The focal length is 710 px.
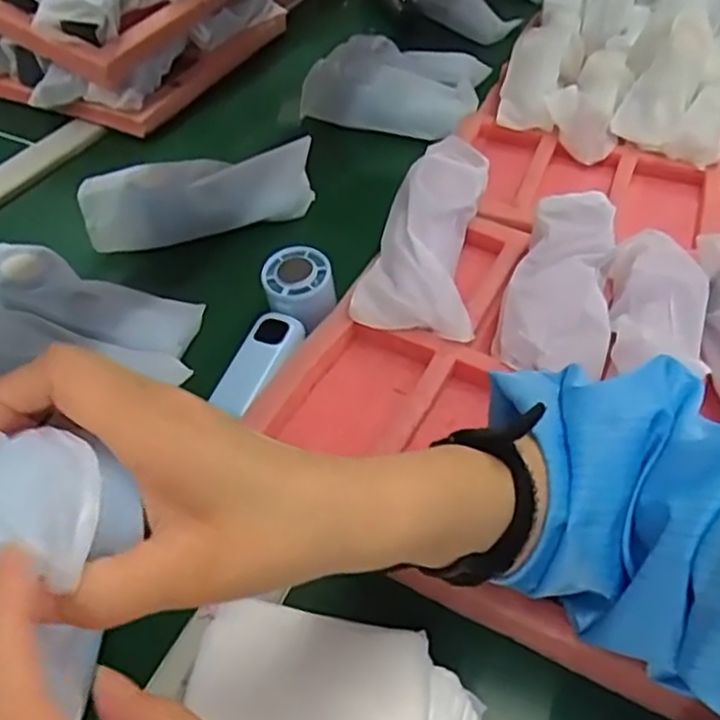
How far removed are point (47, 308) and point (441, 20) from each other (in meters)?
0.73

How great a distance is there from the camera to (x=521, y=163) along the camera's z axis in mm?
745

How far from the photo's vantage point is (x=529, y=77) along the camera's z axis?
731mm

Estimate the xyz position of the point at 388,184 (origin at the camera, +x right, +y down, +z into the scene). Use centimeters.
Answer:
(3.3, -20.7, 83.1)

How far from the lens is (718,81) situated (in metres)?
0.74

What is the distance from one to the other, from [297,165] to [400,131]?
6.55 inches

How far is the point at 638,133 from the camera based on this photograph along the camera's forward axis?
0.71m

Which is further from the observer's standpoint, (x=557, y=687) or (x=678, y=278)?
(x=678, y=278)

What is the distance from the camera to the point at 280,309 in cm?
53.6

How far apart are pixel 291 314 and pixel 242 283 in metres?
0.20

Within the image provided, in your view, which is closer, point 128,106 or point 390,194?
point 128,106

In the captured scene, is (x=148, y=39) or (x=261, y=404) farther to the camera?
(x=148, y=39)

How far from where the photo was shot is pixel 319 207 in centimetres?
86.1

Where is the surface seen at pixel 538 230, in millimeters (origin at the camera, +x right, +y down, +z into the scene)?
(140, -101, 554)

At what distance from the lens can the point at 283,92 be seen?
39.09 inches

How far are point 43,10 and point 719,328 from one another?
2.146 ft

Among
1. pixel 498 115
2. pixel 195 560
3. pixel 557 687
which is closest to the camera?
pixel 195 560

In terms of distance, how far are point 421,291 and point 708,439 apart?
253 mm

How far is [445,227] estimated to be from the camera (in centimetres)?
55.9

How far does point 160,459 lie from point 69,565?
0.04m

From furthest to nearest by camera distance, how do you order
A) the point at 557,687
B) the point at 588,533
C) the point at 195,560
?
the point at 557,687 → the point at 588,533 → the point at 195,560

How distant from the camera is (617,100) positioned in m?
0.74

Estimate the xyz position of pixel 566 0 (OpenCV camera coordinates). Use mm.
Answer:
(255, -444, 873)
